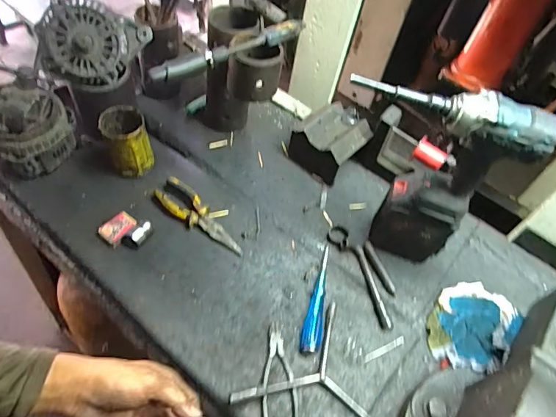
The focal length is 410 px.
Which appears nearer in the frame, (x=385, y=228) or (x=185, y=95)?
(x=385, y=228)

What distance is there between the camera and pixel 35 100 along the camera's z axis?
68.4 centimetres

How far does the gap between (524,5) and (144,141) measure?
2.489 feet

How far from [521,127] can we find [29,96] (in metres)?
0.728

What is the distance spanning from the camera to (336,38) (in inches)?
37.80

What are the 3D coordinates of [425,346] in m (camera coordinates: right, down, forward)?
(0.235, 0.221, 0.657)

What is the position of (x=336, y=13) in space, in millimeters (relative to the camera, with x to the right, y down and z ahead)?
(131, -438, 930)

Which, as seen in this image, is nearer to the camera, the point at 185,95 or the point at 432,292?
the point at 432,292

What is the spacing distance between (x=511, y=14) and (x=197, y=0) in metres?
0.628

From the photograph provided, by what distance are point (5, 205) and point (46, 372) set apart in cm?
49.2

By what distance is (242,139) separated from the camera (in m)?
0.879

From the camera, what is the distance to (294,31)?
70.8 centimetres

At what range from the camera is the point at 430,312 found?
0.692m

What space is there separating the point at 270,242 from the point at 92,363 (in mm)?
376

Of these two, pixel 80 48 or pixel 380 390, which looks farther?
pixel 80 48

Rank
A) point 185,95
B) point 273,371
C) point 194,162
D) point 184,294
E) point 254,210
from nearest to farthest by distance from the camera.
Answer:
point 273,371 < point 184,294 < point 254,210 < point 194,162 < point 185,95

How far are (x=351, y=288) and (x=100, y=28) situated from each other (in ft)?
2.036

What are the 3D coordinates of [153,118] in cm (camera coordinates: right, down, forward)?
(-27.6, -19.9, 91.9)

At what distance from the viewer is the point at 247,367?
59.9 centimetres

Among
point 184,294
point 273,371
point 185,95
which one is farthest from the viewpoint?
point 185,95

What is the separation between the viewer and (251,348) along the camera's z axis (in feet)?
2.029

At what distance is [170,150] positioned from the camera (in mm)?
850

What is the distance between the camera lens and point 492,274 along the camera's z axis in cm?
76.6
